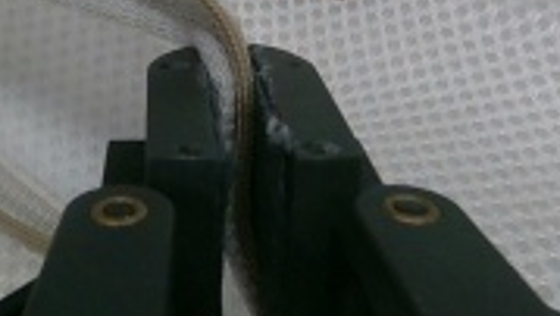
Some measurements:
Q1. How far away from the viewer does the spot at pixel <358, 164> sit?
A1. 80mm

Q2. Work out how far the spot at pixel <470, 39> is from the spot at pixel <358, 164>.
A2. 78mm

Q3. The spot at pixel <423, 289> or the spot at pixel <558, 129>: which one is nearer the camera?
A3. the spot at pixel <423, 289>

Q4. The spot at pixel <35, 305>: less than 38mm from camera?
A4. nope

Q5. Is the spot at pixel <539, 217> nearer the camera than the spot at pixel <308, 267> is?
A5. nope

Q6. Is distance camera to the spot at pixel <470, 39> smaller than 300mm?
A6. yep

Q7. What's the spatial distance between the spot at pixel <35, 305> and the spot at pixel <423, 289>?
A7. 34mm

